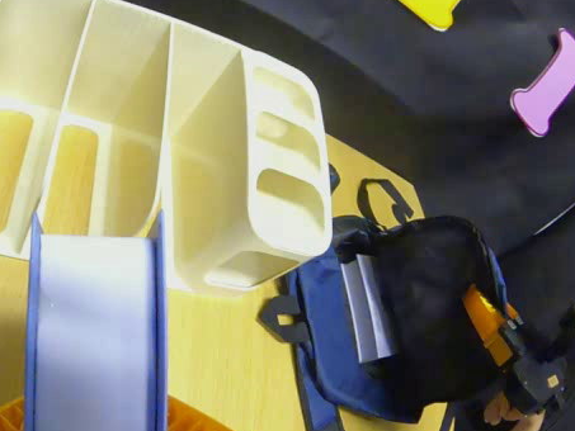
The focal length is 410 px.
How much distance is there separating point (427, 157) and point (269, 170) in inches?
25.94

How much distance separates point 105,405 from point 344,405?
1.544 feet

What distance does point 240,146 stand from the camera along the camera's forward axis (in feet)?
1.200

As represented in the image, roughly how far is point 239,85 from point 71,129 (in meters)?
0.200

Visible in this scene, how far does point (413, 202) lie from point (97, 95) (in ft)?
2.581

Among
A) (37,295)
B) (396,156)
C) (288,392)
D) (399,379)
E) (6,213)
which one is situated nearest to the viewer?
(37,295)

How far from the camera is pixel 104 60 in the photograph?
354 millimetres

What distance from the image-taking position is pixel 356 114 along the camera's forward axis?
78.6 centimetres

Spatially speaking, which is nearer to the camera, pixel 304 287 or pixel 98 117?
pixel 98 117

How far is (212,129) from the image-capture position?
0.418m

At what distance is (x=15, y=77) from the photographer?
33.1 cm

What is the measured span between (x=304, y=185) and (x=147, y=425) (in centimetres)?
33.2

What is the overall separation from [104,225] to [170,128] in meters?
0.169

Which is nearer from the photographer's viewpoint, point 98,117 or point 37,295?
point 37,295

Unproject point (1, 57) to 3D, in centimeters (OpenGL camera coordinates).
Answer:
(-25.9, 18.9, -29.5)

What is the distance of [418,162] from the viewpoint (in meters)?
0.932

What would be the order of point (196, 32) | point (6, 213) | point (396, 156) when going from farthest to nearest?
point (396, 156)
point (196, 32)
point (6, 213)

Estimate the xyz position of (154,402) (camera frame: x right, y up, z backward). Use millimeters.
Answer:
(-29, -53, -87)

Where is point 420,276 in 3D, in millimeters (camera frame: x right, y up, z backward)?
(201, -92, -557)

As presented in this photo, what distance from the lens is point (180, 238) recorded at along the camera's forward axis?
41.8cm

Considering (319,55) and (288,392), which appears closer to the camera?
(288,392)

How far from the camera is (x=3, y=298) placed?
0.260 metres

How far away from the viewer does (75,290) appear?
0.087m
